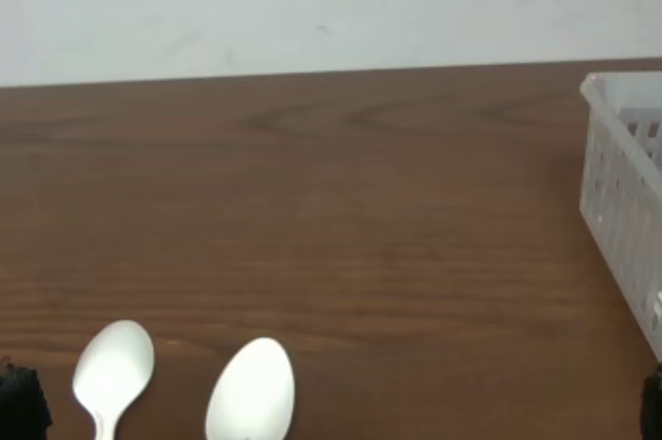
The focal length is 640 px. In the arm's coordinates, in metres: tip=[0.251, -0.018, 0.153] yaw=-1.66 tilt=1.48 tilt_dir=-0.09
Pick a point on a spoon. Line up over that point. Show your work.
Spoon: pixel (250, 401)
Going straight down, the gripper lands: below the image
Gap right in the image ≈ -0.038 m
Gap up in the image ≈ 0.125 m
Image right, in the arm's axes = (cos(yaw), sin(yaw)) = (cos(-1.66), sin(-1.66)) = (-0.089, -0.996)
Image up, in the arm's axes = (-sin(yaw), cos(yaw)) = (0.996, -0.089)
Move = gap right · image right + gap up · image up = -0.038 · (-0.089, -0.996) + 0.125 · (0.996, -0.089) = (0.128, 0.027) m
Target = tip + move = (0.251, -0.018) + (0.128, 0.027) = (0.379, 0.009) m
Length of the move = √(0.128² + 0.027²) = 0.131 m
Lined up already (within 0.02 m)? 0.131 ≥ 0.02, so no
